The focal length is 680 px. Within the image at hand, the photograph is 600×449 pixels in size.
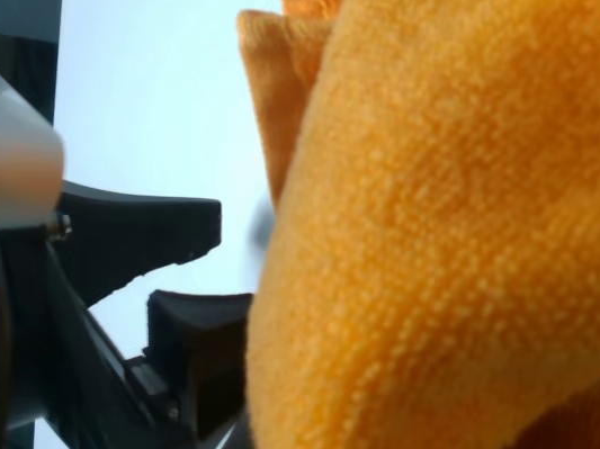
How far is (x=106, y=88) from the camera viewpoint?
0.350 metres

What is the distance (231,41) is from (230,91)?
18 millimetres

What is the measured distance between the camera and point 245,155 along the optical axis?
0.250m

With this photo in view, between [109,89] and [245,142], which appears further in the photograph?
[109,89]

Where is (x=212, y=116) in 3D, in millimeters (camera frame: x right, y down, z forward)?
(-34, -42, 267)

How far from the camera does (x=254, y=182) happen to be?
246mm

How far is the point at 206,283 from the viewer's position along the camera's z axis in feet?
0.912

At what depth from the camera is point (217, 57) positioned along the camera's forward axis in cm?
26.0

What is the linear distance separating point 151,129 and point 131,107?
2.5 cm

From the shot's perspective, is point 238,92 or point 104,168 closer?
point 238,92

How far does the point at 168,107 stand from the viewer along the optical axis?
295mm

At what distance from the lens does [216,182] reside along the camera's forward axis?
26.7 cm

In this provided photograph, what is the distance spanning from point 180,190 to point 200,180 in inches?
0.70

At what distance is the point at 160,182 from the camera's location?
11.99 inches

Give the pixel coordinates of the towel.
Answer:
(459, 245)

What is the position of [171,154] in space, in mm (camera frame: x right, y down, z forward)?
(-55, -30, 295)

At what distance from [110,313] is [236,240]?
5.28 inches
